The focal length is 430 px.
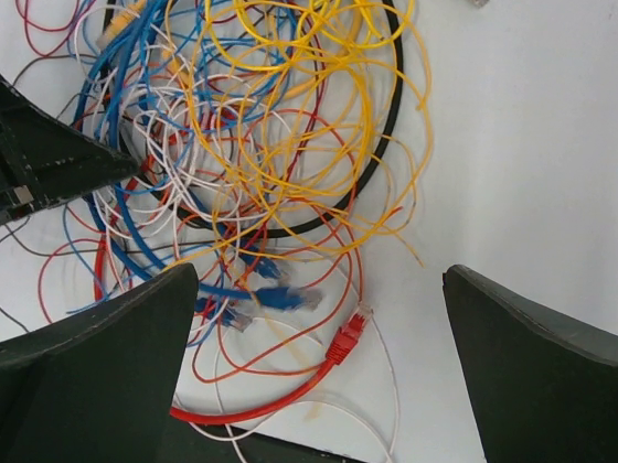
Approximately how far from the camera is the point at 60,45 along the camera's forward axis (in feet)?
1.261

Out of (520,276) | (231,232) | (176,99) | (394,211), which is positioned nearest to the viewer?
(520,276)

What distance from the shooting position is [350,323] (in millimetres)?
271

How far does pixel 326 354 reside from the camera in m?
0.277

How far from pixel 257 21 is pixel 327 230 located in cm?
16.6

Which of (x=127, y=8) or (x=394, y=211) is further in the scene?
(x=127, y=8)

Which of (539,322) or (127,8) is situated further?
(127,8)

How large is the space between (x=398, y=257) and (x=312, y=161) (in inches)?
3.43

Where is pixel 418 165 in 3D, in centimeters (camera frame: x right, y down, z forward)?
(7.0, -4.2, 27.2)

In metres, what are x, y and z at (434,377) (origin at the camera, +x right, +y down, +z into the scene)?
(0.076, 0.089, 0.259)

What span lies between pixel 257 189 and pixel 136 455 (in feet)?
0.699

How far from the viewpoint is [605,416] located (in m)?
0.065

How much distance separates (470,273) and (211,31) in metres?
0.283

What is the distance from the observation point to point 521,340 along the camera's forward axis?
0.093m

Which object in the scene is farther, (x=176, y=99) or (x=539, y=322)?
(x=176, y=99)

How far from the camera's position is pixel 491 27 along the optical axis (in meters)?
0.264

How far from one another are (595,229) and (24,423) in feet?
0.879

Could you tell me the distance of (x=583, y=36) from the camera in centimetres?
24.6

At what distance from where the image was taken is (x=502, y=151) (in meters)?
0.257

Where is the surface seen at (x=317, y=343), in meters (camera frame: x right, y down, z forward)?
(0.006, 0.074, 0.285)

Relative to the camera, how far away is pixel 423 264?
267 millimetres

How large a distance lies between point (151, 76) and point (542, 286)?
320mm

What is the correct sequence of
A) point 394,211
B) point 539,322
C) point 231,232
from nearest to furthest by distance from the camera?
point 539,322, point 394,211, point 231,232
